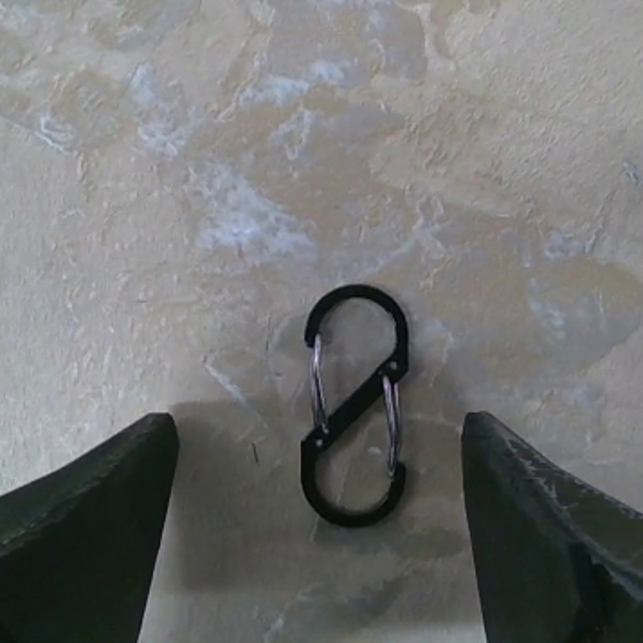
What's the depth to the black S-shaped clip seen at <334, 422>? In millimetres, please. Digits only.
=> 152
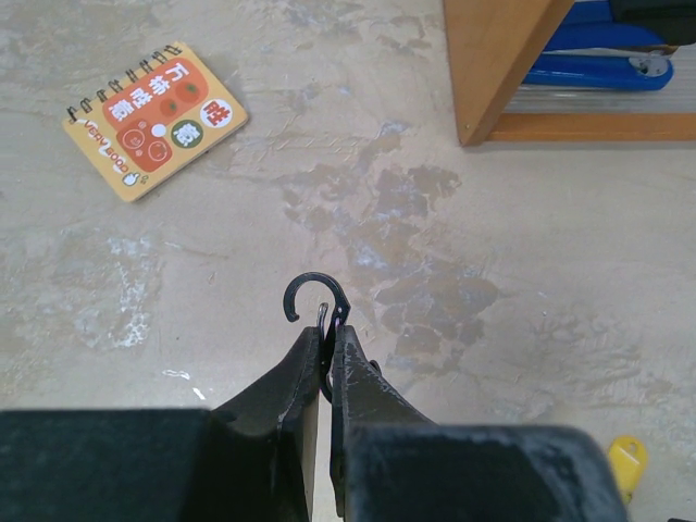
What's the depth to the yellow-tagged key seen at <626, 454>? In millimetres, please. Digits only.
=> 262
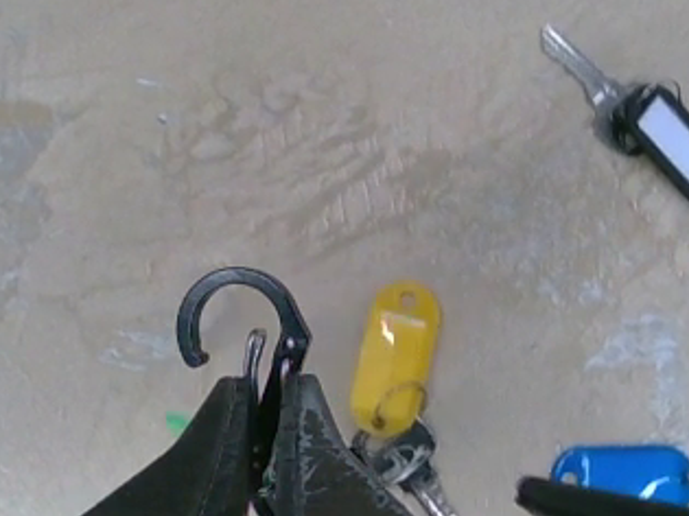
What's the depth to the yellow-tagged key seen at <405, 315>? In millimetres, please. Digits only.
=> 270
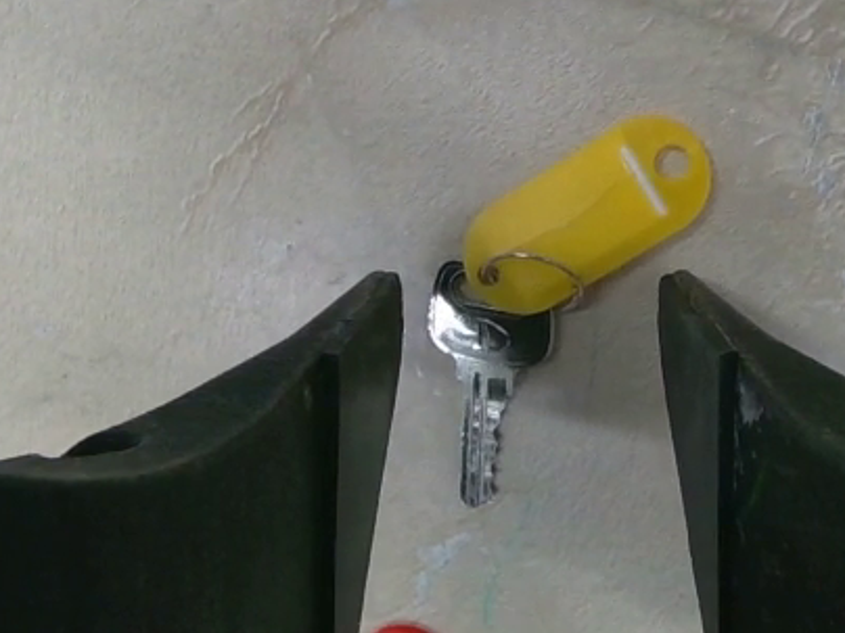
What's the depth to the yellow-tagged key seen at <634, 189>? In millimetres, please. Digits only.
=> 147
